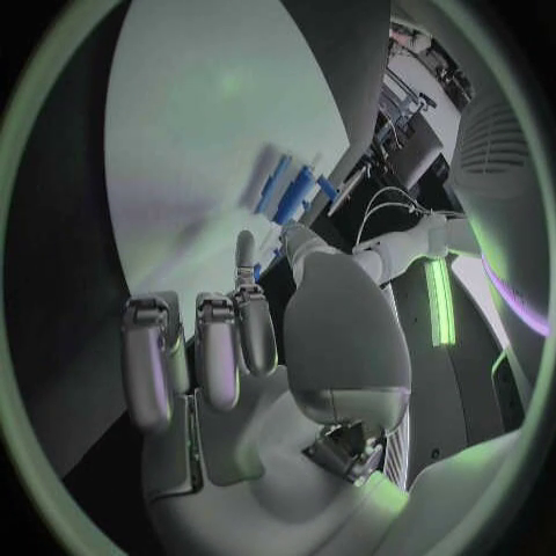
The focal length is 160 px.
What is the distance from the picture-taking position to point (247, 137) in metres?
0.087

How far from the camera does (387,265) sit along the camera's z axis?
35.1 cm

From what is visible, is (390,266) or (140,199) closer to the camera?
(140,199)

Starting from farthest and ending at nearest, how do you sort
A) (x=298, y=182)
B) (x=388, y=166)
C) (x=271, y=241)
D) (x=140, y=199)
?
(x=388, y=166), (x=271, y=241), (x=298, y=182), (x=140, y=199)

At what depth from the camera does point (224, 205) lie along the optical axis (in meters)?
0.121

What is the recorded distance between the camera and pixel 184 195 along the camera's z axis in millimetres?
81

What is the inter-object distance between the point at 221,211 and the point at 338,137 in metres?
0.218

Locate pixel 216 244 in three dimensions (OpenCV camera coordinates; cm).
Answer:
(-6.0, -2.7, 15.1)

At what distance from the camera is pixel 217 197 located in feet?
0.351

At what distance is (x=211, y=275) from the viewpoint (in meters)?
0.188

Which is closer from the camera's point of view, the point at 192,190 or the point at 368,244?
the point at 192,190

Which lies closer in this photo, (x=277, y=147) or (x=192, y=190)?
(x=192, y=190)

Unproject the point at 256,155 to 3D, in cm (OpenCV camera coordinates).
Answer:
(-1.4, -7.7, 10.8)

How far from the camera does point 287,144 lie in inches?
4.97

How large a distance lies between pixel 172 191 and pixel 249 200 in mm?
87

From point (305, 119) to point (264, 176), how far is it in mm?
60

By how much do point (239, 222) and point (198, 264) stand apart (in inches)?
2.19

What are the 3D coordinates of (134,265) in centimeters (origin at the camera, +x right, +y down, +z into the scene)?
(-8.9, -0.6, 7.6)

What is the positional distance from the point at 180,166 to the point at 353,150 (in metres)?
0.453

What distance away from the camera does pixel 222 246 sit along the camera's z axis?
16.6 centimetres

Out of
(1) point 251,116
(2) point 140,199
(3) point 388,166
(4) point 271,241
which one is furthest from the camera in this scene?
(3) point 388,166

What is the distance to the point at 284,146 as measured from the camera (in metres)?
0.124

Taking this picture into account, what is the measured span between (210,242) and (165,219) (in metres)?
0.062
